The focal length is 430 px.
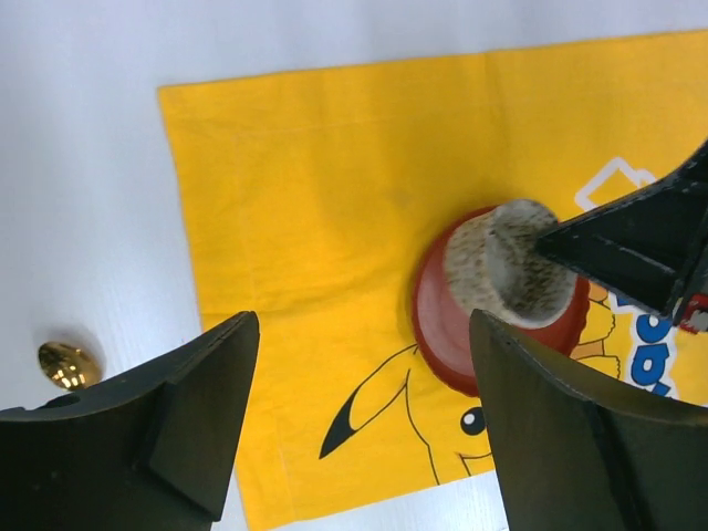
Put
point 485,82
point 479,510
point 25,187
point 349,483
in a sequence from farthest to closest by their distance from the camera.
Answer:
point 479,510 > point 349,483 > point 485,82 > point 25,187

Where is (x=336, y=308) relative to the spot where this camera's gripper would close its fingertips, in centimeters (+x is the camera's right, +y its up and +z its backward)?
(-2.0, -1.6, -22.0)

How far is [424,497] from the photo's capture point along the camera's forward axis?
1.358 feet

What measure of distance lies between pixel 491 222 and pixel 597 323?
0.853ft

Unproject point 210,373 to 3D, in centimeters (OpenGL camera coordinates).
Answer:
(-3.6, -2.6, -10.4)

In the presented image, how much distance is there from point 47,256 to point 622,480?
376 millimetres

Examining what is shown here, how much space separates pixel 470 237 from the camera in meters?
0.25

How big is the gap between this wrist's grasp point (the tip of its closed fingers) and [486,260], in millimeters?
109

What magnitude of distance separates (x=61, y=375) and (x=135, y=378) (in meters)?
0.29

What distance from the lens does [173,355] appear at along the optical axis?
103 millimetres

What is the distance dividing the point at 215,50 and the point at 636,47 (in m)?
0.37

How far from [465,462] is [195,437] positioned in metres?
0.38

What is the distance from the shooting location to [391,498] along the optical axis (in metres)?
0.41

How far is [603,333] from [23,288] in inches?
20.04

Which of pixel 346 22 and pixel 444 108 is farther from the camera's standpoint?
pixel 444 108

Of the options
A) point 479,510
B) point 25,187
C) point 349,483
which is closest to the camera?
point 25,187

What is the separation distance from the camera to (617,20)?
1.270 feet

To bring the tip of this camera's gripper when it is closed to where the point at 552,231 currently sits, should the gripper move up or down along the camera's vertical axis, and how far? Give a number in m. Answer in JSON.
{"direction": "up", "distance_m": 0.039}

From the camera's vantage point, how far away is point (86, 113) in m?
0.31

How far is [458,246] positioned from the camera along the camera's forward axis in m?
0.26

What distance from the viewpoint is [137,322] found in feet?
1.11

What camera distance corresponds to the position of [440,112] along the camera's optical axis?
1.195 feet

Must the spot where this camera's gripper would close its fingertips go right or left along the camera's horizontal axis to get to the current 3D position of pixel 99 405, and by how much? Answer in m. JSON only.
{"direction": "left", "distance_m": 0.044}

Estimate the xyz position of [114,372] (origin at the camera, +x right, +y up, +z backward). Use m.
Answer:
(-0.195, -0.084, -0.340)

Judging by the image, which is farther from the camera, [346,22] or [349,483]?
[349,483]

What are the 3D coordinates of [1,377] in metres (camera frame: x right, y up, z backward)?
(-0.271, -0.085, -0.324)

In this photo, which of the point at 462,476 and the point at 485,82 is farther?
the point at 462,476
